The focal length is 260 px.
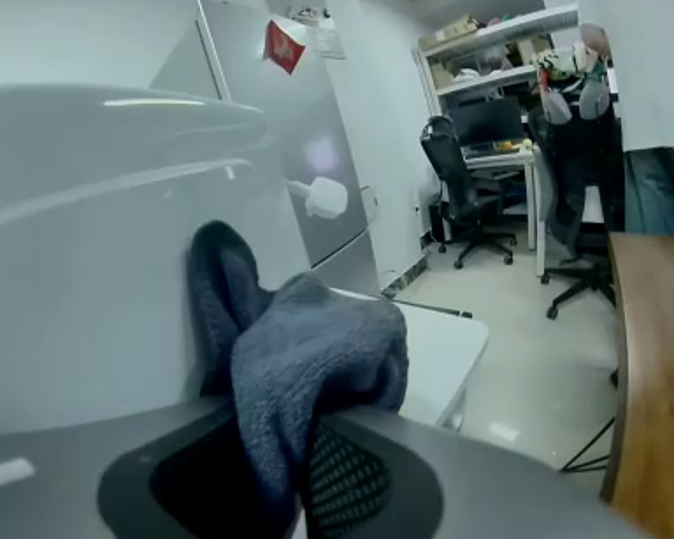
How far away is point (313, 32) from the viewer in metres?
1.17

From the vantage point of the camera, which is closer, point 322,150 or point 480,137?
point 322,150

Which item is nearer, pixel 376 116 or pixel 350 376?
pixel 350 376

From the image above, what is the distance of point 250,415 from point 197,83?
86.0 centimetres

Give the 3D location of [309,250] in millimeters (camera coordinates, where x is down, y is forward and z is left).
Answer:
(-59, 804, 82)

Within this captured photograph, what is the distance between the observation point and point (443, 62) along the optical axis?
2264 mm

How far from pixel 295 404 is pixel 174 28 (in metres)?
1.64

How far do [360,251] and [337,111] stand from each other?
549 mm

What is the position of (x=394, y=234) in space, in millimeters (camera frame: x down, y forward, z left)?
(-235, 1802, -389)

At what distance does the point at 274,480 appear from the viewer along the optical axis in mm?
79

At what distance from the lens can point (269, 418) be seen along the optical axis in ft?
0.26

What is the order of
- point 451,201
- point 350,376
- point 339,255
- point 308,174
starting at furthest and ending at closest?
point 451,201 > point 339,255 > point 308,174 > point 350,376

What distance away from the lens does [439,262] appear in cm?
217.9

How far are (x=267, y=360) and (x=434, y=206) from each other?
8.664ft

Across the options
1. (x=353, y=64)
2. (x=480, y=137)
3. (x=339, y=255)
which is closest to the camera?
(x=339, y=255)

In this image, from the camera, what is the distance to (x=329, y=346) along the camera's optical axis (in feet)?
0.31

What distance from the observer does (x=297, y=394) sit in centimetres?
8.0

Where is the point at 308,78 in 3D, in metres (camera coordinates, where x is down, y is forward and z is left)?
(-0.651, 0.779, 0.075)

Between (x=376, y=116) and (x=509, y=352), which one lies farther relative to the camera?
(x=376, y=116)

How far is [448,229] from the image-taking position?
2.44 m

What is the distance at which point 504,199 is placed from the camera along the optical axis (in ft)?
6.20

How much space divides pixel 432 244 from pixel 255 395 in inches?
103.53

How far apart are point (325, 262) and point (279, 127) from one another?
0.44 metres
